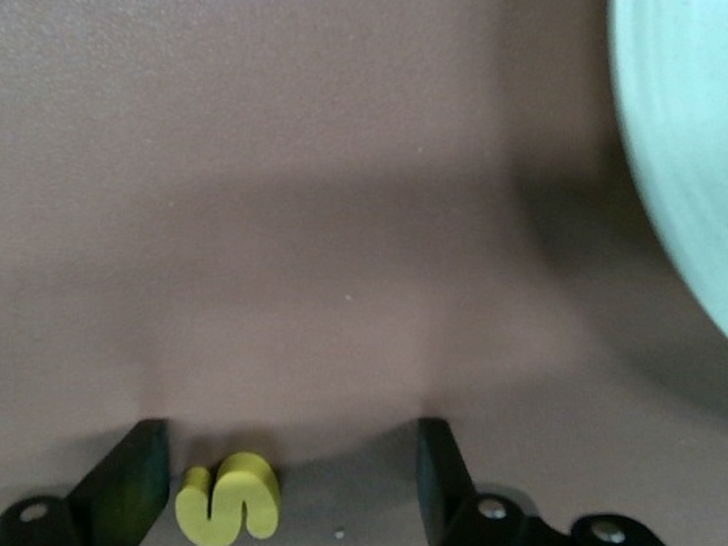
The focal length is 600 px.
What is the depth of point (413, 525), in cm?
15.6
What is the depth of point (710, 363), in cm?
14.8
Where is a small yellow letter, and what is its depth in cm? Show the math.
Pixel: (246, 492)
Opposite edges: (175, 514), (278, 489)
Apparent size = sqrt((278 - 175)**2 + (514 - 489)**2) = 106 px
Actual size ~ 2.5 cm
Distance from the camera = focal length * actual size / apparent size = 600 * 2.5 / 106 = 14.2 cm
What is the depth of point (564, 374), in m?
0.148
